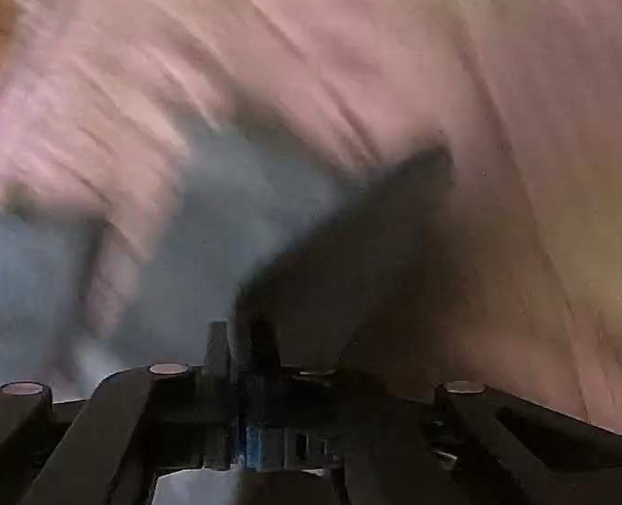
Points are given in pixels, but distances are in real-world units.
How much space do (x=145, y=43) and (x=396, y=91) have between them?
0.221 meters

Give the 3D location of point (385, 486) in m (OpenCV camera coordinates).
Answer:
(0.008, 0.025, 0.070)

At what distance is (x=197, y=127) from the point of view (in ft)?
1.033

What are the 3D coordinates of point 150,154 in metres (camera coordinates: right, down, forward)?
(-0.081, -0.050, 0.340)

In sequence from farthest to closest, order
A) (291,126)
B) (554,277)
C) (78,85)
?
(78,85) → (291,126) → (554,277)

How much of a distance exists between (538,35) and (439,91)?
0.038 metres

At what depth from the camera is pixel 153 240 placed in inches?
12.12

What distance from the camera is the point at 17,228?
0.435 meters

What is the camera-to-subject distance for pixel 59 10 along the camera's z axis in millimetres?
564

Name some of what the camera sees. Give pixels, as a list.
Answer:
- grey garment [236,194]

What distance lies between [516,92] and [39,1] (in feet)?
1.792

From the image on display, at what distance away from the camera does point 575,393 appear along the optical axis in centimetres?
15.1

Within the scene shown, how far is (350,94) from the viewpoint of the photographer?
0.804 ft

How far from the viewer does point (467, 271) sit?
182mm

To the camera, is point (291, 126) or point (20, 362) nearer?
point (291, 126)

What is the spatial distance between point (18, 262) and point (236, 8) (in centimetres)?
21.8

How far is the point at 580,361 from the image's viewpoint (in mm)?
153

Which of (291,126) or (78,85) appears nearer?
(291,126)
